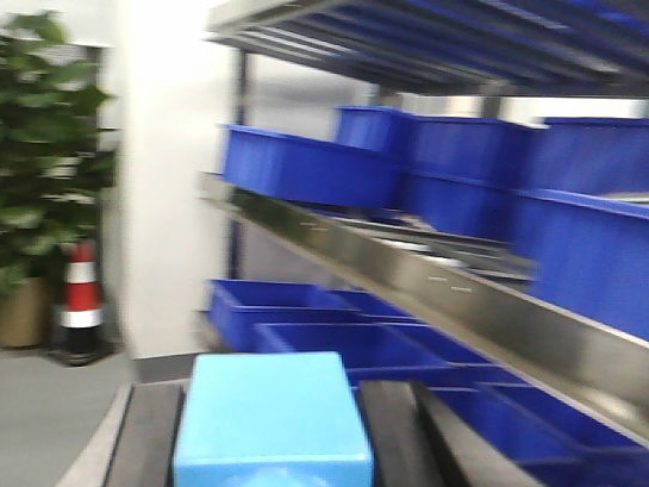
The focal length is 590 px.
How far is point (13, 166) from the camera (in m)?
2.379
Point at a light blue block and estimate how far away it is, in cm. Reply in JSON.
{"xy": [274, 464], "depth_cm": 8.9}
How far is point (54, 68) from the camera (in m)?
2.379
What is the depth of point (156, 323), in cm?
228.0
